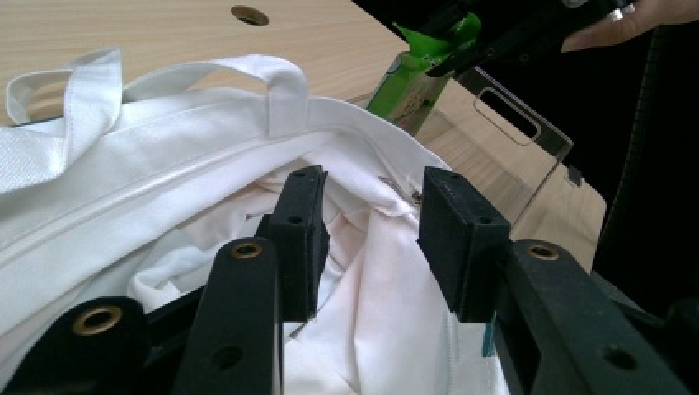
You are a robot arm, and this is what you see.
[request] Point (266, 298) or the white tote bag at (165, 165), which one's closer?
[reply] I'd say point (266, 298).
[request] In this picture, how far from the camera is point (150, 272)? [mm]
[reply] The depth is 191 millimetres.
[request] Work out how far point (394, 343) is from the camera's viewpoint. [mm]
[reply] Somewhere near 223 millimetres.
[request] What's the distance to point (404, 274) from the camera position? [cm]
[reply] It's about 23.0 centimetres away.
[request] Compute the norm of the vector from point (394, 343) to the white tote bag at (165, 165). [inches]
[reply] Roughly 6.7 inches.
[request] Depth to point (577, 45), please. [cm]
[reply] Approximately 24.1 centimetres.
